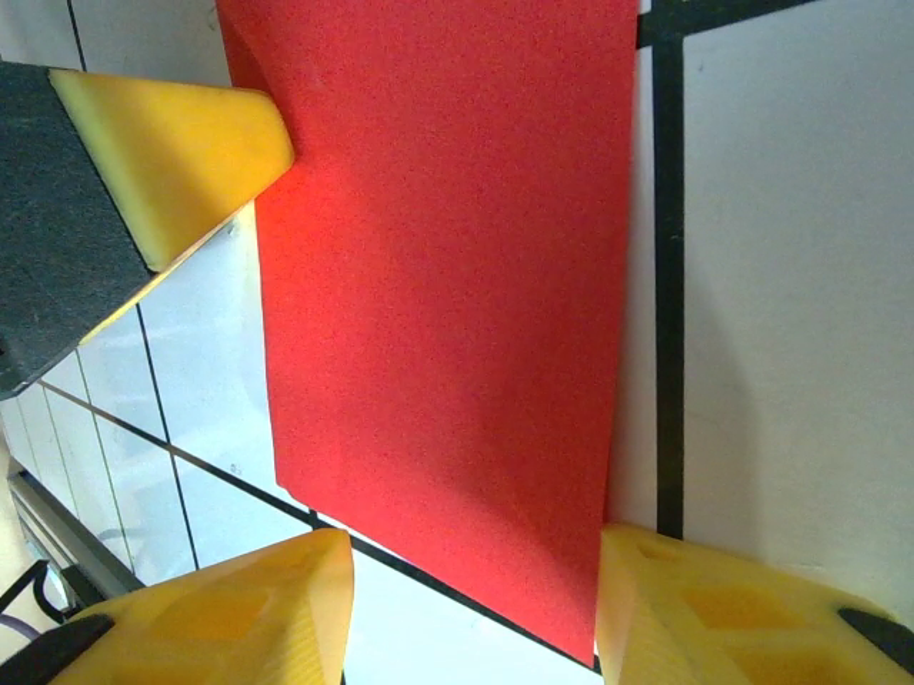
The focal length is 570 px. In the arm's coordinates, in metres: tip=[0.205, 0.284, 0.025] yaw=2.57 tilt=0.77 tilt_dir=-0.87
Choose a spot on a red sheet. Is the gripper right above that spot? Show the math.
Red sheet: at (443, 229)
Spot straight below the gripper: (521, 520)
Gap right in the image ≈ -0.016 m
Gap up in the image ≈ 0.051 m
Image right, in the arm's axes = (cos(yaw), sin(yaw)) = (cos(2.57), sin(2.57)) = (-0.841, 0.541)
Image up, in the arm's axes = (-sin(yaw), cos(yaw)) = (-0.541, -0.841)
Move = gap right × image right + gap up × image up = -0.016 × (-0.841, 0.541) + 0.051 × (-0.541, -0.841) = (-0.014, -0.052) m
Goal = tip + move = (0.205, 0.284) + (-0.014, -0.052) = (0.191, 0.232) m
Length of the move = √((-0.014)² + (-0.052)²) = 0.054 m
Lined up (within 0.02 m)? 0.054 ≥ 0.02, so no
